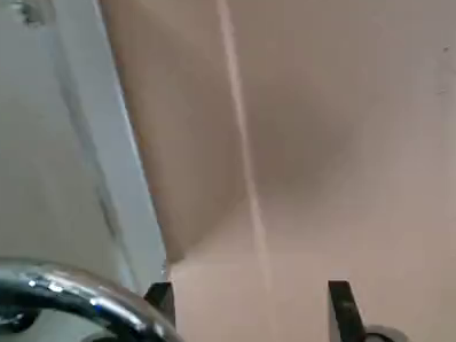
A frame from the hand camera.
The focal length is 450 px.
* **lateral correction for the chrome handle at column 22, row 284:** Left: 0.052 meters.
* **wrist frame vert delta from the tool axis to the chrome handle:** Up: 0.027 meters.
